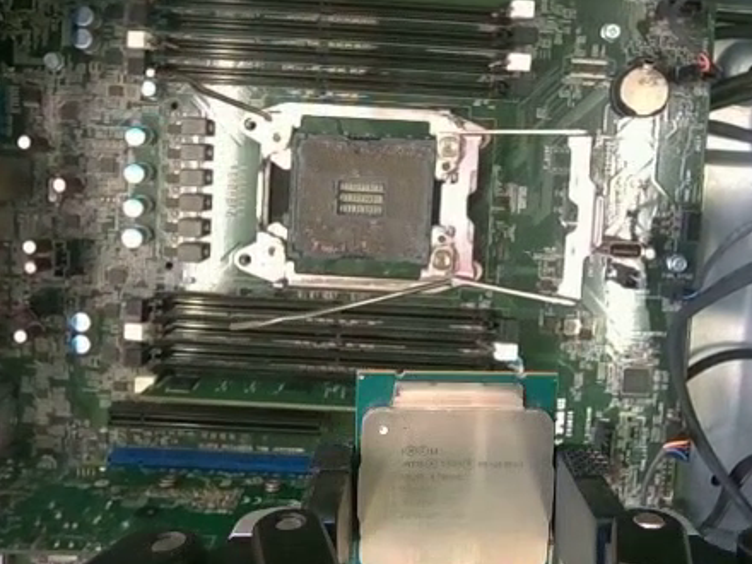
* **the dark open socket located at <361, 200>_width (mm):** 59
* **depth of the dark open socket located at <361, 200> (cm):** 28.2
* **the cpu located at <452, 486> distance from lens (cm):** 14.5
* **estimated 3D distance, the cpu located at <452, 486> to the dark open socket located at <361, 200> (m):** 0.154
